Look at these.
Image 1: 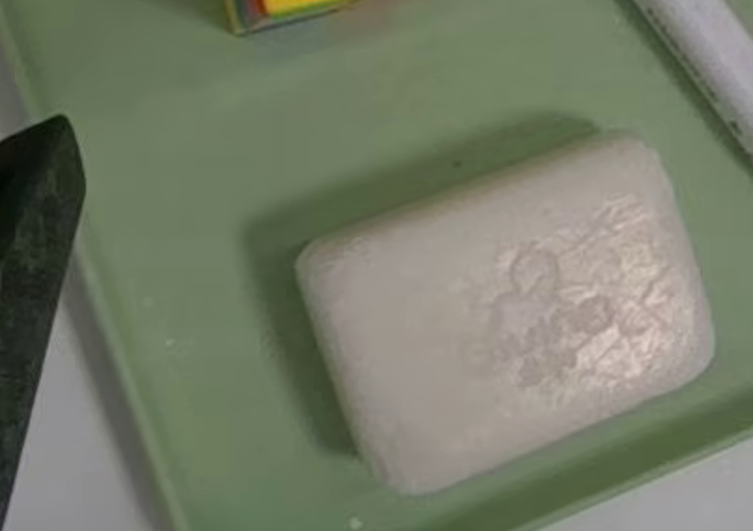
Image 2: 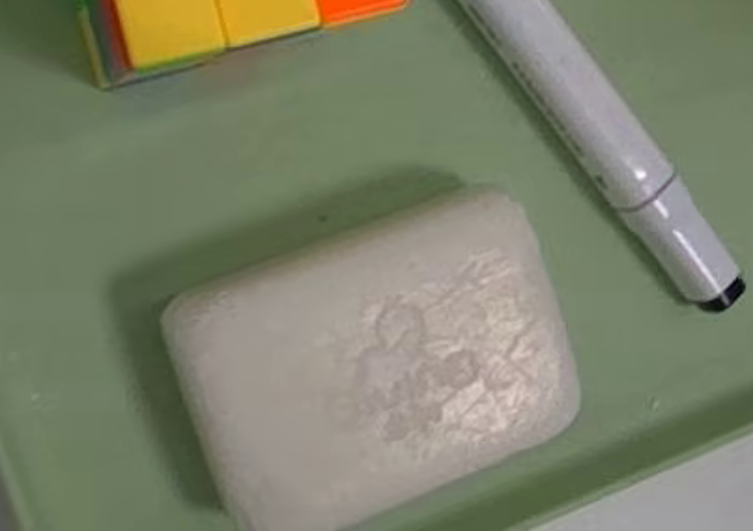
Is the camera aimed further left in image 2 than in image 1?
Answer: no
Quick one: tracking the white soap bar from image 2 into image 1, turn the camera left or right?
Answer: right
